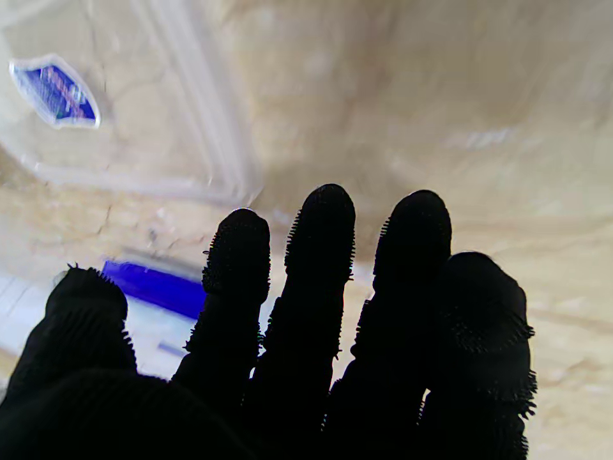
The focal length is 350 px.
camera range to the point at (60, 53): 166mm
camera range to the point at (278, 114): 149mm
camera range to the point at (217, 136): 171mm
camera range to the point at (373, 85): 126mm
